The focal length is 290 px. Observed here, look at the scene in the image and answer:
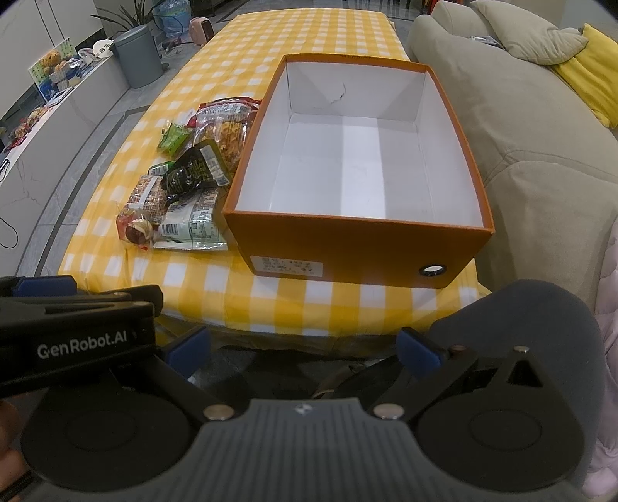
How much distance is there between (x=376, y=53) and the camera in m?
0.561

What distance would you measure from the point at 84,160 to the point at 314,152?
1.397 meters

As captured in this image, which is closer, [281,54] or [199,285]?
[199,285]

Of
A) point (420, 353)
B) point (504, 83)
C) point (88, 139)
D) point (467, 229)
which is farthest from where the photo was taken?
point (88, 139)

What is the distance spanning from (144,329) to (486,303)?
0.246 metres

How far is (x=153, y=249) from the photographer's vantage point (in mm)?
330

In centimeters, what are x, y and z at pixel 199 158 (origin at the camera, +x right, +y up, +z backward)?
(-13.1, 12.7, -33.2)

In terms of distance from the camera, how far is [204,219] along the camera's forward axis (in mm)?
298

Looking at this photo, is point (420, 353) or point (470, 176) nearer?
point (420, 353)

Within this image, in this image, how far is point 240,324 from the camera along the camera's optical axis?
301mm

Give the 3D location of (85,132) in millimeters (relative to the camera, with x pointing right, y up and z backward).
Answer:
(-1239, 723, -1164)

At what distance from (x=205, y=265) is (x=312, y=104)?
296 millimetres

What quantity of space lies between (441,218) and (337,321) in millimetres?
169

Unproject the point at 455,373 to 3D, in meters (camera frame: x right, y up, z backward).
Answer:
(0.043, -0.032, -0.070)

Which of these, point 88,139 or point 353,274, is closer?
point 353,274

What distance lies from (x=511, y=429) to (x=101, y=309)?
0.115m

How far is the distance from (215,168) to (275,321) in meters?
0.200

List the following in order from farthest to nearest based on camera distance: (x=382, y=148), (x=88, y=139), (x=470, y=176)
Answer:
(x=88, y=139) → (x=382, y=148) → (x=470, y=176)

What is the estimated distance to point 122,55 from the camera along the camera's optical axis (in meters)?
1.157

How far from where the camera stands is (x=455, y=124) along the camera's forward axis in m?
0.256

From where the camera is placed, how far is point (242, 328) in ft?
0.991

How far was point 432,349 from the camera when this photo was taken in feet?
0.317

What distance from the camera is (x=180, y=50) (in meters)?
1.639
